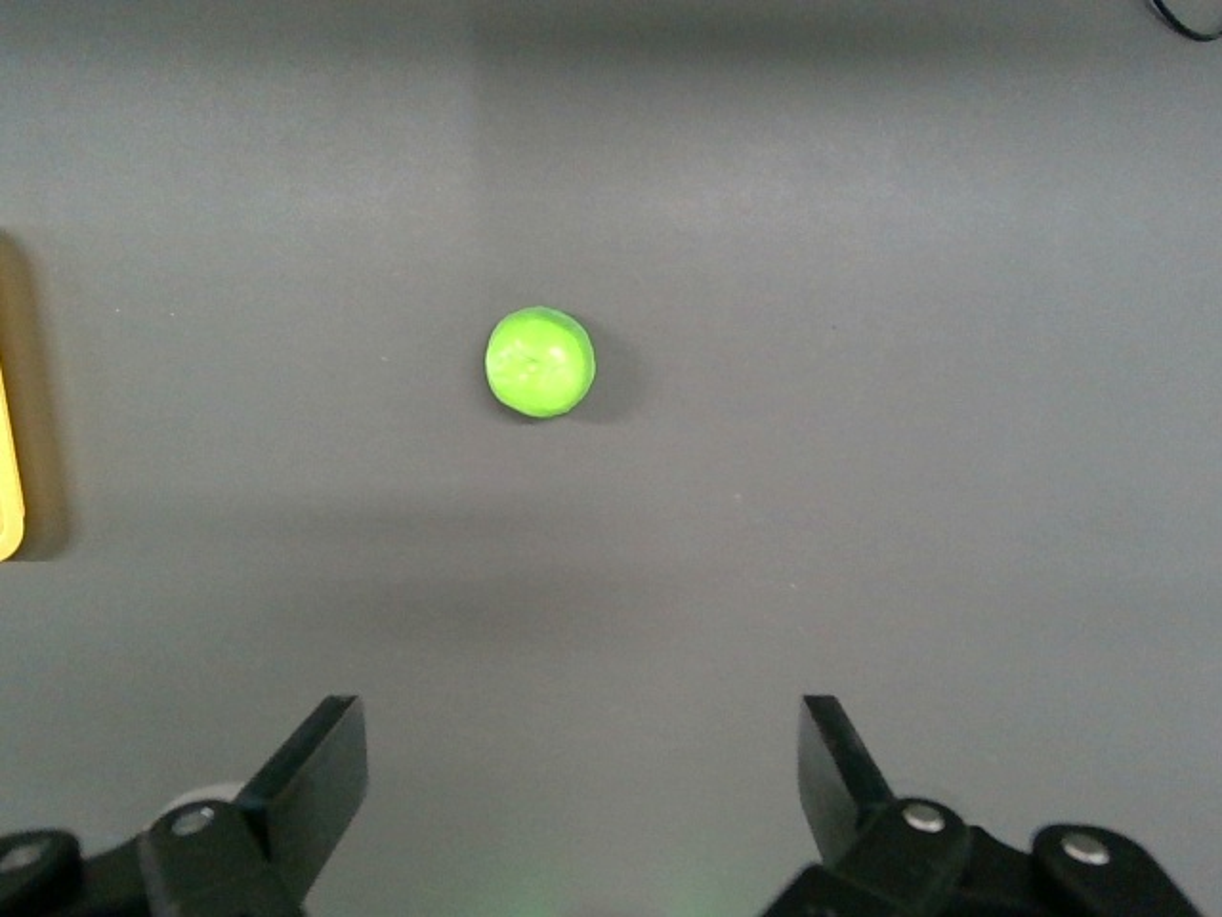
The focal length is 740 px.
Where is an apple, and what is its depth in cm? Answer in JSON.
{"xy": [543, 362], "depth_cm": 49.7}
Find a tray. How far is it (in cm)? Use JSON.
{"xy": [10, 459], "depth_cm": 56.9}
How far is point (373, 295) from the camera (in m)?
0.552
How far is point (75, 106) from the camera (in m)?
0.530
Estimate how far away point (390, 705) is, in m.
0.625
